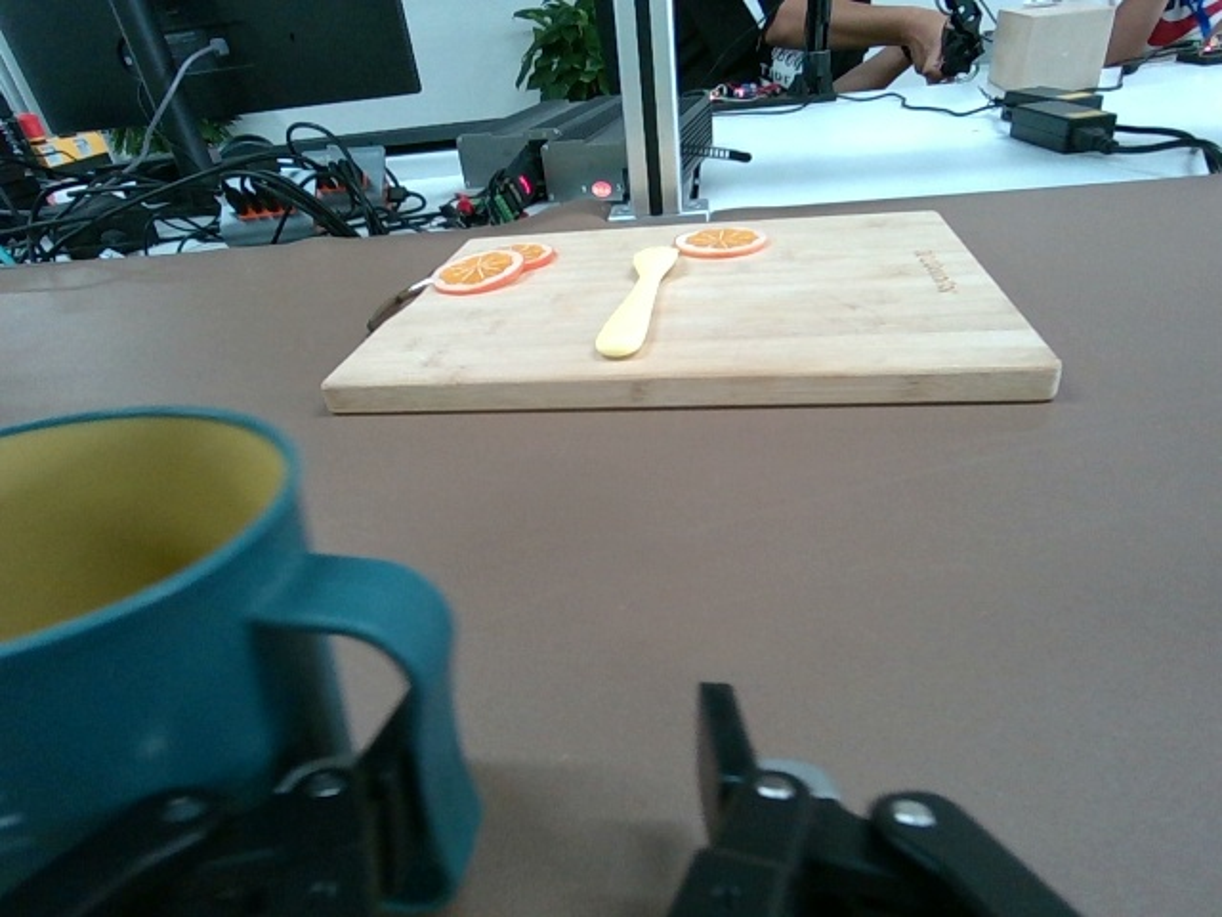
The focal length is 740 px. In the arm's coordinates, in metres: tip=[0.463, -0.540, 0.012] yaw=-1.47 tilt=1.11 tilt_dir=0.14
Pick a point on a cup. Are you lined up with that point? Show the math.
Cup: pixel (172, 610)
Where the gripper would land if lowered straight down: (581, 801)
Offset right in the picture: about -0.042 m
Offset up in the picture: about -0.033 m, ignoring height (the point only appears above the landing spot because of the viewpoint)
Picture right, in the arm's axes = (cos(yaw), sin(yaw)) = (cos(-1.47), sin(-1.47)) = (0.101, -0.995)
Picture up, in the arm's axes = (-sin(yaw), cos(yaw)) = (0.995, 0.101)
Move = offset right * picture right + offset up * picture up = -0.042 * (0.101, -0.995) + (-0.033) * (0.995, 0.101) = (-0.037, 0.038) m
Target = tip + move = (0.463, -0.540) + (-0.037, 0.038) = (0.426, -0.502) m
Length of the move = sqrt((-0.037)^2 + 0.038^2) = 0.053 m
Lined up (within 0.02 m)? 0.053 >= 0.02, so no
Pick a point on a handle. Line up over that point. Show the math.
Handle: pixel (379, 602)
Where the gripper would land if lowered straight down: (581, 801)
Offset right in the picture: about -0.021 m
Offset up in the picture: about -0.018 m, ignoring height (the point only appears above the landing spot because of the viewpoint)
Picture right, in the arm's axes = (cos(yaw), sin(yaw)) = (cos(-1.47), sin(-1.47)) = (0.101, -0.995)
Picture up, in the arm's axes = (-sin(yaw), cos(yaw)) = (0.995, 0.101)
Move = offset right * picture right + offset up * picture up = -0.021 * (0.101, -0.995) + (-0.018) * (0.995, 0.101) = (-0.020, 0.019) m
Target = tip + move = (0.463, -0.540) + (-0.020, 0.019) = (0.443, -0.521) m
Length of the move = sqrt((-0.020)^2 + 0.019^2) = 0.028 m
Lined up to begin with (within 0.02 m)? 0.028 >= 0.02, so no
